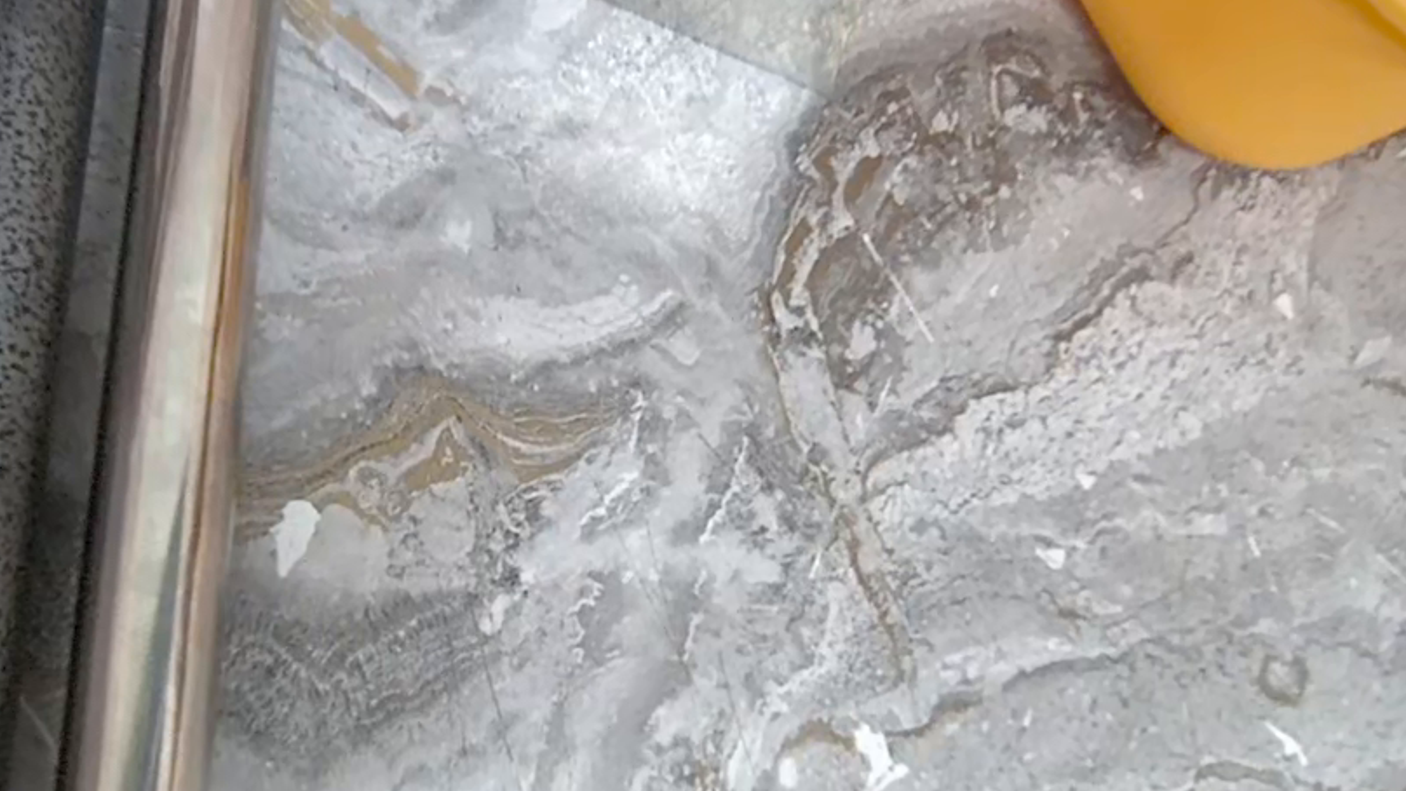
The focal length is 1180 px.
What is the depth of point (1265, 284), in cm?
27.7
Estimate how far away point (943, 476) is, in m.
0.24
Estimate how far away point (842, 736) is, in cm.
22.5
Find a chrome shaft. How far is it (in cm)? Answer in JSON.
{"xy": [147, 636], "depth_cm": 17.0}
